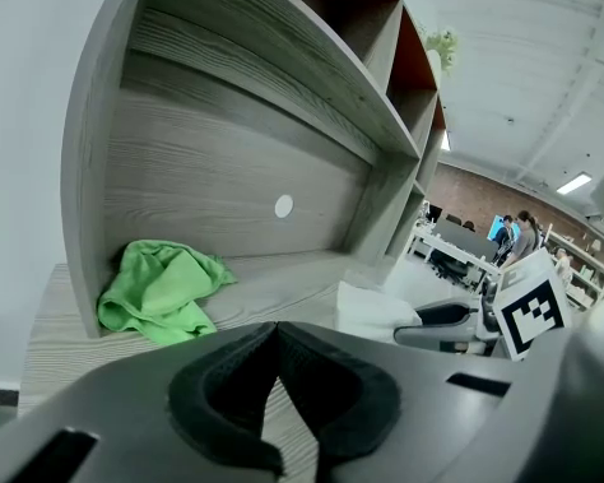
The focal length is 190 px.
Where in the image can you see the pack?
(373, 306)

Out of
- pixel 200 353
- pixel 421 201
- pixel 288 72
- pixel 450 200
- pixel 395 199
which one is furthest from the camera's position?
pixel 450 200

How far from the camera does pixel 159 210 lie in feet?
0.711

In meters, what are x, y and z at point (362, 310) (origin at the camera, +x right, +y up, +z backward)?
(0.079, -0.088, -0.240)

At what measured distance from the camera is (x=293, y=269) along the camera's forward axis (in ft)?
1.291

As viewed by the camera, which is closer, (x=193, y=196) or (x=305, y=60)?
(x=305, y=60)

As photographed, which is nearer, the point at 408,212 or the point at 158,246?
the point at 158,246

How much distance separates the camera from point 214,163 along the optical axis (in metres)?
0.244

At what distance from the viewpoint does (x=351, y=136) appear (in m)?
0.402

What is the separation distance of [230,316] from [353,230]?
480mm

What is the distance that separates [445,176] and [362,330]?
16.471ft

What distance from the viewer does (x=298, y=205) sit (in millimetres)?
410

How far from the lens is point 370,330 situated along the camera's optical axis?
0.752 ft

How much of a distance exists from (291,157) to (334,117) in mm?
122

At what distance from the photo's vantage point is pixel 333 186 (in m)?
0.465

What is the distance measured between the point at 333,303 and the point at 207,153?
0.310 m

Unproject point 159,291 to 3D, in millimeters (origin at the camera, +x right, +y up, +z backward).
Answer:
(-141, -52, -160)

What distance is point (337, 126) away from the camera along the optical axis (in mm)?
357
